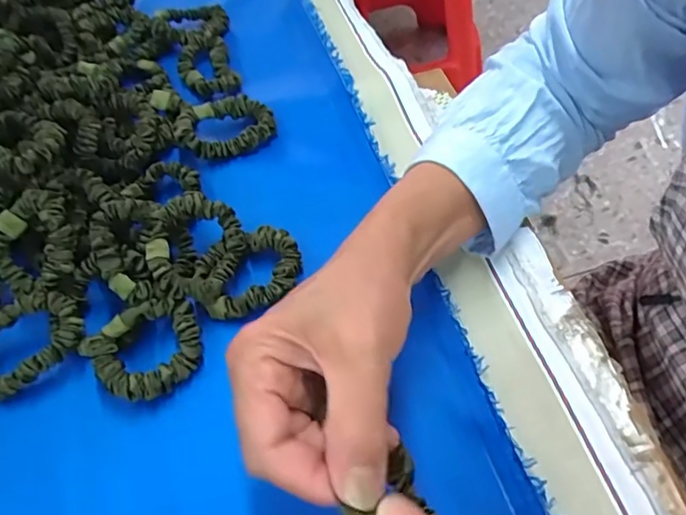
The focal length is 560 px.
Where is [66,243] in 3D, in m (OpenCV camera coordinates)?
(-0.177, -0.009, 0.357)

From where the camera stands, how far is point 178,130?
412 mm

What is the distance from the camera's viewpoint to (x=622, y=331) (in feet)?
1.276

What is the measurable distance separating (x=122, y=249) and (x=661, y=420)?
0.366m

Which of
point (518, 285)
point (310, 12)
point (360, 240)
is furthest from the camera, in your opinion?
point (310, 12)

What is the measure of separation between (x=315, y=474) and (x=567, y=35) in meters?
0.282

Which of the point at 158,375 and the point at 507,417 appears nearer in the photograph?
the point at 507,417

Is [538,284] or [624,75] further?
[538,284]

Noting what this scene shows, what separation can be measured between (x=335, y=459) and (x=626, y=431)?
0.574ft

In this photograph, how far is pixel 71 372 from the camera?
1.186 feet

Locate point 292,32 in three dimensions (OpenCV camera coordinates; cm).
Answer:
(-4.8, -21.6, 53.7)

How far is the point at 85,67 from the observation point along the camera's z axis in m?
0.452

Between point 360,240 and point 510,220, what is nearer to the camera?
point 360,240

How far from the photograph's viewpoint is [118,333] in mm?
348

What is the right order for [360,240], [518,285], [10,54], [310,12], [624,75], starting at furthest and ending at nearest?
[310,12]
[10,54]
[518,285]
[624,75]
[360,240]

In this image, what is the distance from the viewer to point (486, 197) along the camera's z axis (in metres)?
0.324

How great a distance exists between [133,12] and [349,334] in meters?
0.448

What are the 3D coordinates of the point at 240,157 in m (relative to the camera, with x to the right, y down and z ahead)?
(-0.077, -0.075, 0.423)

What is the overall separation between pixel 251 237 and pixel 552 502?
23.8 centimetres

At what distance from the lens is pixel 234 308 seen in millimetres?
359

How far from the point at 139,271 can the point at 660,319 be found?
1.139 ft

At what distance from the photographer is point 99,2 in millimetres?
526

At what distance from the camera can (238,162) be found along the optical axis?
42.3cm
